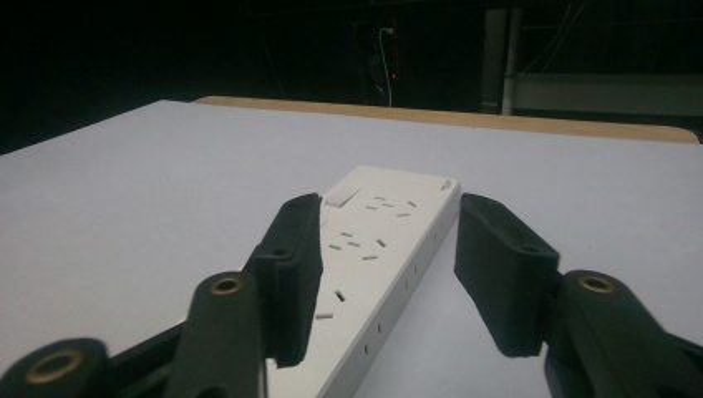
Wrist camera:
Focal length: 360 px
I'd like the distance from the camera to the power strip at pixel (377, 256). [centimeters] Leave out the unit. 20.1
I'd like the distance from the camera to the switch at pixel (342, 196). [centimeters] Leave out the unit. 25.9
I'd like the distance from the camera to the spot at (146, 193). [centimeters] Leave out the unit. 35.7
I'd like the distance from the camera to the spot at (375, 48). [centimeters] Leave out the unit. 197.5
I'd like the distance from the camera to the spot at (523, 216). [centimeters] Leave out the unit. 25.8
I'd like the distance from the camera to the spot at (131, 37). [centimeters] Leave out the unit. 102.9
